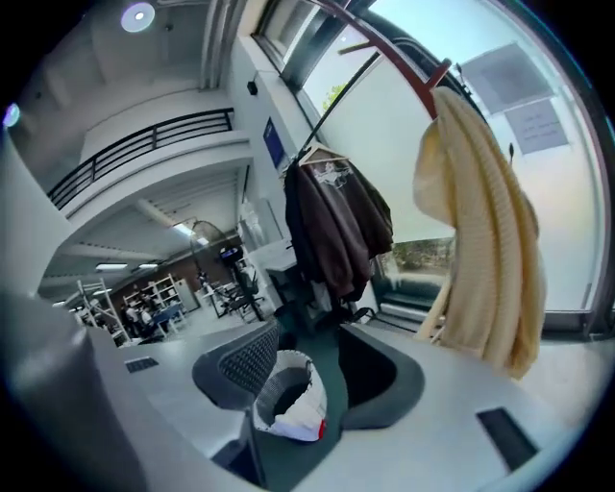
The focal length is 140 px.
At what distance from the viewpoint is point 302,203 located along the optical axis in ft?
2.349

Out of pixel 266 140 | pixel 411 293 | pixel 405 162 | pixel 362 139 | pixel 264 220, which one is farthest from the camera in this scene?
pixel 264 220

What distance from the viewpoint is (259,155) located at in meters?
1.635

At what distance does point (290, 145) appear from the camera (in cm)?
106.1

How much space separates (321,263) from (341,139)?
109.3 centimetres

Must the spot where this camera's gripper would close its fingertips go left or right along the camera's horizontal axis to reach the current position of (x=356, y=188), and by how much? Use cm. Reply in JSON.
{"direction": "right", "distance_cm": 31.6}

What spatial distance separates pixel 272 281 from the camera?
1.795 meters

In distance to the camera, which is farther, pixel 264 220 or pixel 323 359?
pixel 264 220

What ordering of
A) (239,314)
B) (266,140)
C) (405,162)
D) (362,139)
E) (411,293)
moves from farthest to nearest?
(239,314) > (266,140) > (411,293) > (362,139) > (405,162)

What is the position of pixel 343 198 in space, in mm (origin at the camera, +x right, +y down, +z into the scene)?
(199, -287, 749)

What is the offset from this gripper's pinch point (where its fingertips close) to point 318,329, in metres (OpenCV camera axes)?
(0.126, 0.743, 1.271)

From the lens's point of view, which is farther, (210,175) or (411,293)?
(210,175)

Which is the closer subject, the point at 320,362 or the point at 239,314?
the point at 320,362

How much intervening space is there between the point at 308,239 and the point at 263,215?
151.8cm

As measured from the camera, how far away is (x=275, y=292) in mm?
1860

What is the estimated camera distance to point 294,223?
754mm

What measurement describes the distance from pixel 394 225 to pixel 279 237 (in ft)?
5.032

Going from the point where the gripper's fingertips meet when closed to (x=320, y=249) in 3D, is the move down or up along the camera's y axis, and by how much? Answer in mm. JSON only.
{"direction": "up", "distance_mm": 62}

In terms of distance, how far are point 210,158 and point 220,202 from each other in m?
2.057

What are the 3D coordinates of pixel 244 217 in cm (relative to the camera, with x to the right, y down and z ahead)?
(-97.0, -52.2, 212.5)

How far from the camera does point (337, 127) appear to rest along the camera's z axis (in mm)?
1009

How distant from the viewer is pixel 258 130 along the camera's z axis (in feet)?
4.613

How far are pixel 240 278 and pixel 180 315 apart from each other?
5.022m

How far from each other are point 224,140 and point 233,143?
0.167 metres

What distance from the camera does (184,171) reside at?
1.442m

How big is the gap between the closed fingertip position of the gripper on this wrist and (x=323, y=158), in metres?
0.934

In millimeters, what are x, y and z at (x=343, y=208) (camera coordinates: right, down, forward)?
(189, -223, 722)
